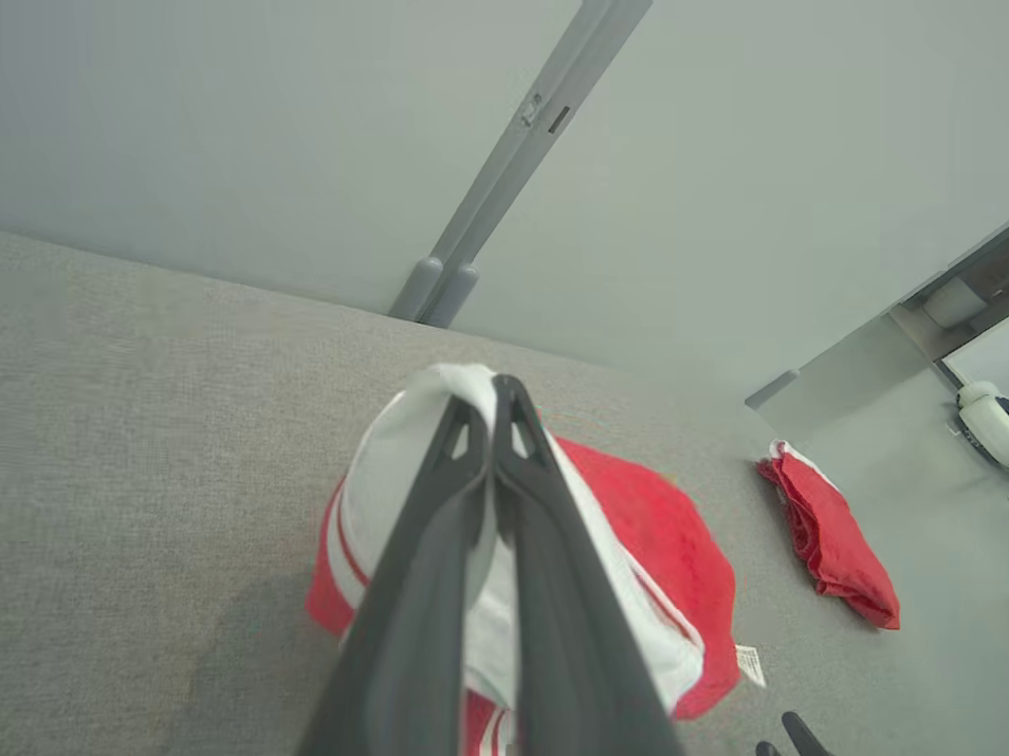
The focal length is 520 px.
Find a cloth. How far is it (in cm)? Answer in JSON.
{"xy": [833, 539], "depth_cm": 48.3}
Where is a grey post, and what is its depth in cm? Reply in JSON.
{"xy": [494, 168], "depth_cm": 65.5}
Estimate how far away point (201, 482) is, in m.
0.266
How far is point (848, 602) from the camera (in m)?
0.500
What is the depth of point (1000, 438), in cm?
251.1
